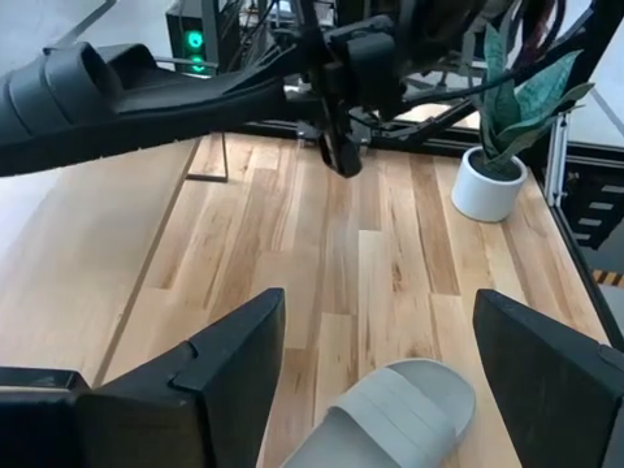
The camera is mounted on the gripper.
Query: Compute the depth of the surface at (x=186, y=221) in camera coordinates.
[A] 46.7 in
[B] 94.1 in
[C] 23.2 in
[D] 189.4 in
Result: C
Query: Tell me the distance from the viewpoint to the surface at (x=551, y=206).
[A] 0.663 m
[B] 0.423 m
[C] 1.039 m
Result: A
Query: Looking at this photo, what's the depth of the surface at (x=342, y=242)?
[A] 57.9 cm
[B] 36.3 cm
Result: A
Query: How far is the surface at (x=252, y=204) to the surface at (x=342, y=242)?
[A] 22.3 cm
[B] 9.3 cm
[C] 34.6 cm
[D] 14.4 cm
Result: D
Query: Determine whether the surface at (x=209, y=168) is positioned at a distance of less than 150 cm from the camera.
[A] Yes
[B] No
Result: A
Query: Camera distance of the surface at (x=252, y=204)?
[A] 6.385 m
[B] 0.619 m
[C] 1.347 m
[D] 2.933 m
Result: B
